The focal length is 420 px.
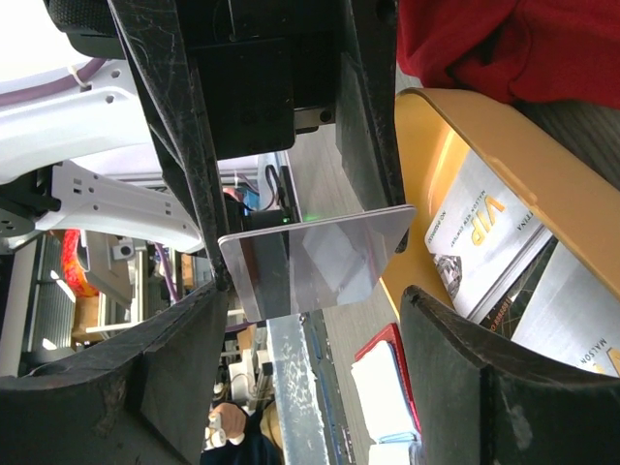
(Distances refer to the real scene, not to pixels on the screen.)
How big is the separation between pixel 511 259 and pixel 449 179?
5.8cm

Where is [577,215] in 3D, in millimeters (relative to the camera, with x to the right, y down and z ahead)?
(74, -5, 113)

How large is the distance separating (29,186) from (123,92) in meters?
0.165

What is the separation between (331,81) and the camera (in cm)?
18.2

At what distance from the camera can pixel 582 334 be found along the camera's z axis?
0.137m

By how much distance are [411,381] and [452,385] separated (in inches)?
1.63

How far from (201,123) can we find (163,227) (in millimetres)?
389

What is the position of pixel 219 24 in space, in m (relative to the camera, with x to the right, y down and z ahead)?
(-0.034, -0.077, 0.157)

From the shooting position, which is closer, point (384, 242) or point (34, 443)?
point (34, 443)

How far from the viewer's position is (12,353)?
3.739 meters

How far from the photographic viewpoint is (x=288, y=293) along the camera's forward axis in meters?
0.144

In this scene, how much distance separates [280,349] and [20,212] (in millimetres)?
578

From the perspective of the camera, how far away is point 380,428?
13.32 inches

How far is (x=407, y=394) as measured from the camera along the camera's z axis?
0.291m

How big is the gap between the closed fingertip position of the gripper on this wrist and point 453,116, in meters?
0.082

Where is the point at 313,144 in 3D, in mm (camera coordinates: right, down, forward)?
(5, -105, 506)

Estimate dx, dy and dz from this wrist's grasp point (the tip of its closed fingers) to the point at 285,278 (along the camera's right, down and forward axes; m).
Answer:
(-0.009, -0.005, -0.015)

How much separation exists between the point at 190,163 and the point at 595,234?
0.115m

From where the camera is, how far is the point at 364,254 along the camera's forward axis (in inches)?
5.23

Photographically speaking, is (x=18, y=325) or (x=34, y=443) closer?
(x=34, y=443)

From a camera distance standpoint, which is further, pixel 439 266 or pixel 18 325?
pixel 18 325

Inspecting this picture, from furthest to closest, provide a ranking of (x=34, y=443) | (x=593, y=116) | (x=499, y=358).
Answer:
1. (x=593, y=116)
2. (x=499, y=358)
3. (x=34, y=443)

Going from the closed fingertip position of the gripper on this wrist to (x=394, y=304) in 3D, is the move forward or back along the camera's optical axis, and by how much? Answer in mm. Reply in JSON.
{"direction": "forward", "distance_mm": 63}

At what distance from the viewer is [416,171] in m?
0.226

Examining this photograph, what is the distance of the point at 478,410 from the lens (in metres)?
0.075

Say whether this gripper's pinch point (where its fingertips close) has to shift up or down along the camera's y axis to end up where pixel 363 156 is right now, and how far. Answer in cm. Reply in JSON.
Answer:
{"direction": "up", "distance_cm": 4.7}

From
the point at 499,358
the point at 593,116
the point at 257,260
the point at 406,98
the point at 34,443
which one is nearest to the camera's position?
the point at 34,443
